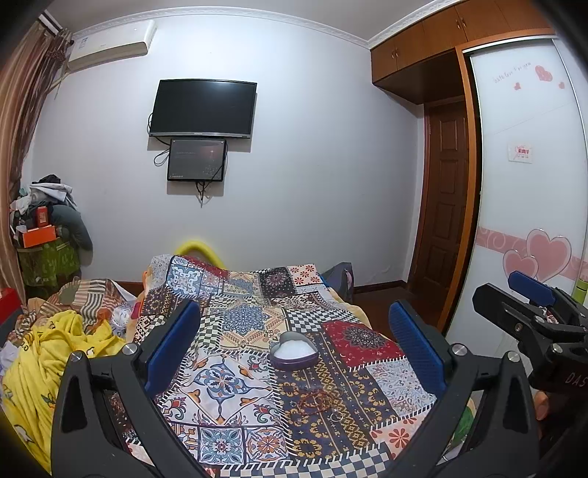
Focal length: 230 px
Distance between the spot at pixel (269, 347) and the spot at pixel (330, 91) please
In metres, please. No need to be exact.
roughly 1.85 m

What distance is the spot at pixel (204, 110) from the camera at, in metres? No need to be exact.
roughly 1.26 m

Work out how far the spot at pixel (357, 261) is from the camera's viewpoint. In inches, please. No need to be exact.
roughly 79 in

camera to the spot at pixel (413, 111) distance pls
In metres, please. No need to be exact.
roughly 1.88 m

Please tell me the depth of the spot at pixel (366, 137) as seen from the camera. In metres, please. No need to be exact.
roughly 1.76 m

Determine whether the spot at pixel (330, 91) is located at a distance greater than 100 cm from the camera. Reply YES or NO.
YES

